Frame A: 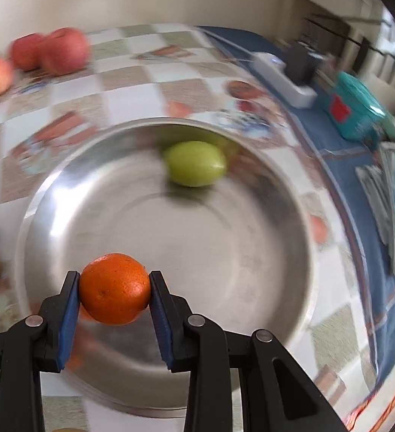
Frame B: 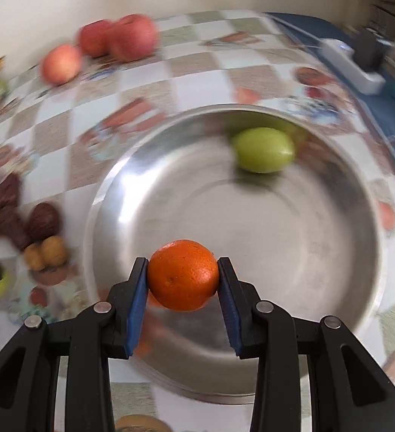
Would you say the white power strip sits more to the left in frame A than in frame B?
Yes
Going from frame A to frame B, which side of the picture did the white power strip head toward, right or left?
Right
